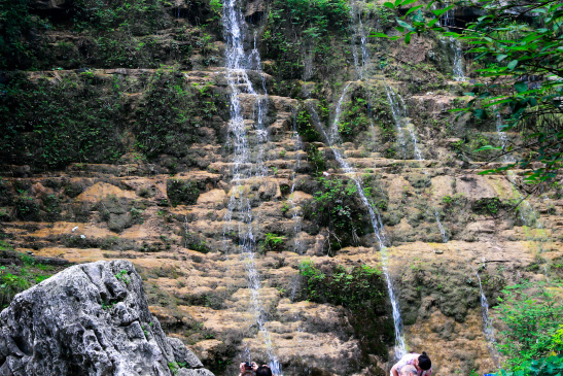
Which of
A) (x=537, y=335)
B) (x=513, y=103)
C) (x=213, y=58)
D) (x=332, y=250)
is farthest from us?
(x=213, y=58)

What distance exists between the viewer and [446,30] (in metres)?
4.47

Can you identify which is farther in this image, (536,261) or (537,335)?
(536,261)

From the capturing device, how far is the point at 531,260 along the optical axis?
472 inches

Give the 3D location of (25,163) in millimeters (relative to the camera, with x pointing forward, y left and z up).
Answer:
(11638, 5194, 477)

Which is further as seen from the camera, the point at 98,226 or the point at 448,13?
the point at 448,13

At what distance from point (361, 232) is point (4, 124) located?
754cm

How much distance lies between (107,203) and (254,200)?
2891mm

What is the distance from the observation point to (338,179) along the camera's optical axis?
12.7 meters

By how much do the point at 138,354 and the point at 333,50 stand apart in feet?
34.8

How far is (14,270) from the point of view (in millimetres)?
8531

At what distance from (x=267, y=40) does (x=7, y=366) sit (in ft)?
34.3

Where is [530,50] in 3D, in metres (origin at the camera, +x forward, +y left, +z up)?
(4.19, -1.60, 0.91)

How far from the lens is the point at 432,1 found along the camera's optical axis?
164 inches

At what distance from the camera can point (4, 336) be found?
6.11 m

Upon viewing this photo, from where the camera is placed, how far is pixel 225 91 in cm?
1324

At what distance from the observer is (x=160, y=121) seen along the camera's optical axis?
41.5ft

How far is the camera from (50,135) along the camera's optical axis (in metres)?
12.0

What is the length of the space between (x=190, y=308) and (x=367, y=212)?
424 centimetres

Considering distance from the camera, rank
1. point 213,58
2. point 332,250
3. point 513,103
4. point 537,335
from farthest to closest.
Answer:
point 213,58 > point 332,250 > point 537,335 > point 513,103

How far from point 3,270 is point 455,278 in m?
7.82

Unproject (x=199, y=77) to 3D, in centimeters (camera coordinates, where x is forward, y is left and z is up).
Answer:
(1329, 185, 247)

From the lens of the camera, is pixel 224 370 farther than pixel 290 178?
No
